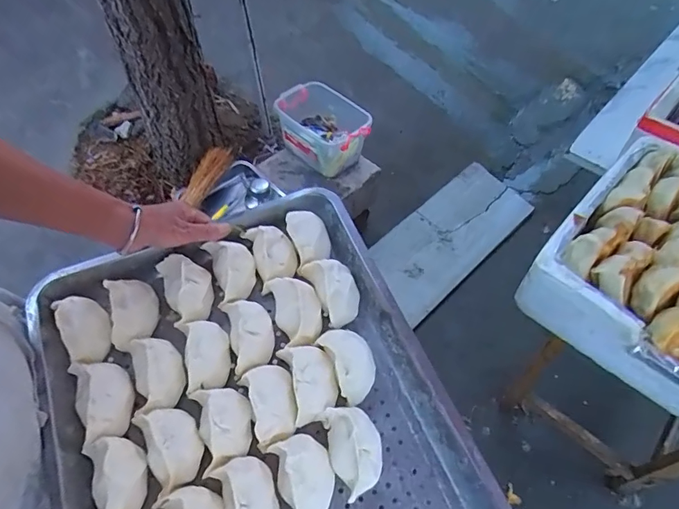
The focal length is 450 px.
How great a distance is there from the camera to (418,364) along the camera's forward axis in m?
0.506

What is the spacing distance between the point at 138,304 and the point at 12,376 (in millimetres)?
143

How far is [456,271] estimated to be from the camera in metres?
1.552

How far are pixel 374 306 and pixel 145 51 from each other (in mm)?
956

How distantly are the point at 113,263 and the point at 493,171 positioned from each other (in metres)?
1.553

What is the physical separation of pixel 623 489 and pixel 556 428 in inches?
7.45

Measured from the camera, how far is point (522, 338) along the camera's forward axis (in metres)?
1.382

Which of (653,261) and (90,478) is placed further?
(653,261)

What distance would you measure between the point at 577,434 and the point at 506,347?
31.6 cm

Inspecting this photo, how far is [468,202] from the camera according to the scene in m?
1.728

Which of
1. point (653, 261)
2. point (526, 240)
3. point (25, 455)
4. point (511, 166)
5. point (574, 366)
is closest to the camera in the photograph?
point (25, 455)

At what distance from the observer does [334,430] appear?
1.605ft

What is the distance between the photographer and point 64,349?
521 mm

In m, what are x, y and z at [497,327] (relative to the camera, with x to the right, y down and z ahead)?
(0.500, 0.232, 1.428)

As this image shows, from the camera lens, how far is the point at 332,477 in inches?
18.23

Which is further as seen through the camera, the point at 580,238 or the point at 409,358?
the point at 580,238

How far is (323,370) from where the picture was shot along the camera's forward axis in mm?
512

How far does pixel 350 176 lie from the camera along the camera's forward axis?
4.802ft

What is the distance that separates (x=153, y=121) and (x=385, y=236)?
816 mm

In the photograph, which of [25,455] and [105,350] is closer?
[25,455]

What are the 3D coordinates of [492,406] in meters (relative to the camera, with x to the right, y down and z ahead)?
(0.443, 0.441, 1.302)

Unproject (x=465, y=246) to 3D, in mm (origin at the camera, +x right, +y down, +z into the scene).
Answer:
(453, -28, 1616)

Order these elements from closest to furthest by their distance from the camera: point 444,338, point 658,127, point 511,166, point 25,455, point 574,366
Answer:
point 25,455, point 658,127, point 574,366, point 444,338, point 511,166
